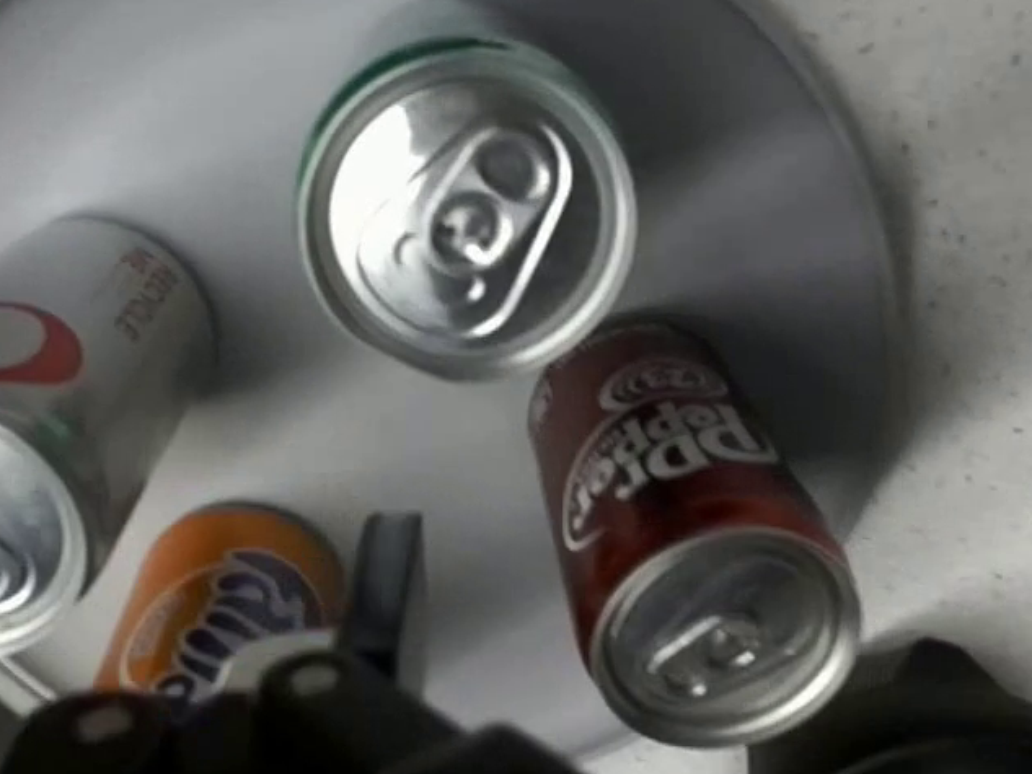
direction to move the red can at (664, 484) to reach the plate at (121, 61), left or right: left
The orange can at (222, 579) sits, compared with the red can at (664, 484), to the left in the photo.
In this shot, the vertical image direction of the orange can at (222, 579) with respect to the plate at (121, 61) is down.
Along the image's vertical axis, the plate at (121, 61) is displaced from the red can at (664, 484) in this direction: up.
